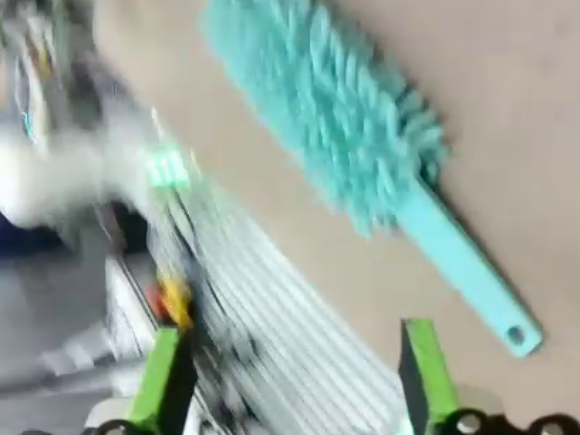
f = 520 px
i need the depth for the surface at (124, 66)
(in millimetres)

893 millimeters

Where along the depth axis is the surface at (172, 253), counting from the camera, in millimetres?

1174 millimeters

Depth check: is the surface at (157, 94) in front of the surface at (559, 132) from the camera's point of view? Return a boolean.

false

Say whether the surface at (246, 380) sits closer to the lens than the surface at (511, 110) does. Return a boolean.

false

